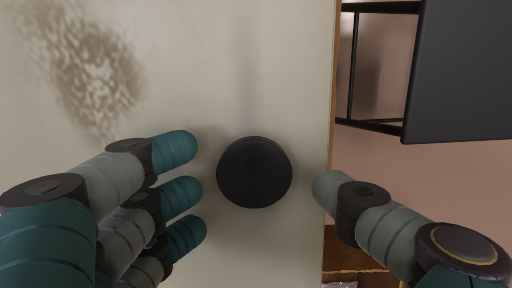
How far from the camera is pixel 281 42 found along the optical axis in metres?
0.196

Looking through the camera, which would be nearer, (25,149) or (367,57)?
(25,149)

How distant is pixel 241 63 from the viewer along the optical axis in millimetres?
201

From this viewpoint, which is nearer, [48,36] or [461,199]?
[48,36]

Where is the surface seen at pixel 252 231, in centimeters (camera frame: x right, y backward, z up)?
(-0.3, -25.5, -8.7)

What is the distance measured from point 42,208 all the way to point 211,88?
5.57 inches

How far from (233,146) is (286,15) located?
108 mm

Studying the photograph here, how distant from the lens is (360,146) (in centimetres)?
103.5

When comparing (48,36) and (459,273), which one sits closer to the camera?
(459,273)

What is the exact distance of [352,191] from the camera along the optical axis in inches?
6.37

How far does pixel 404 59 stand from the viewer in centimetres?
92.5

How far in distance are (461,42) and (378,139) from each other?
0.579 meters

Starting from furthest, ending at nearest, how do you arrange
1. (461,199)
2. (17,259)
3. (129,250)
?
(461,199) → (129,250) → (17,259)

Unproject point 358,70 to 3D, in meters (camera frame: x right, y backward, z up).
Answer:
(0.373, -0.934, 0.268)

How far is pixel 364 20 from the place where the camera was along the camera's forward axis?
0.879 m

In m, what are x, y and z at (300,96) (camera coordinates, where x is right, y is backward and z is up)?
(0.037, -0.211, 0.039)

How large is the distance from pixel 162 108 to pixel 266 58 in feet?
0.307

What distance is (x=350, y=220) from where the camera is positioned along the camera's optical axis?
155mm

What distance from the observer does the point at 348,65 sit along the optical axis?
0.928 m

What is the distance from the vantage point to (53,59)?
0.196 m

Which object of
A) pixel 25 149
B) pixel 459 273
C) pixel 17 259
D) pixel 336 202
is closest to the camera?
pixel 17 259

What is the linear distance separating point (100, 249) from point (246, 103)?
5.48 inches

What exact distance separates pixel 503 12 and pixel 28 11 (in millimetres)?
693
